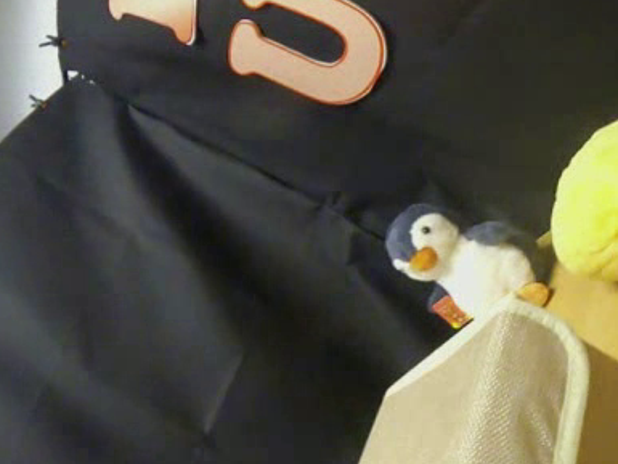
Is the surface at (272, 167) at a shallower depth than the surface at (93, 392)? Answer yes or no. No.
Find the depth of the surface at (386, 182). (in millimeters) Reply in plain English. Somewhere near 1029mm.
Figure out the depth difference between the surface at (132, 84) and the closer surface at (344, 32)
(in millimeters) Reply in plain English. 409mm more distance.
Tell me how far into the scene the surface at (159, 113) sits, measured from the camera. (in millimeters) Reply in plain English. It's 1218mm away.
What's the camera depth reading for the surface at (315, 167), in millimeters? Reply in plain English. Depth: 1105mm.
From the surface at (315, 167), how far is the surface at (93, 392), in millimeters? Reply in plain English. About 683mm.
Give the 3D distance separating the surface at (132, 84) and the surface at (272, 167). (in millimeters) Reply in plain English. Roughly 442mm.
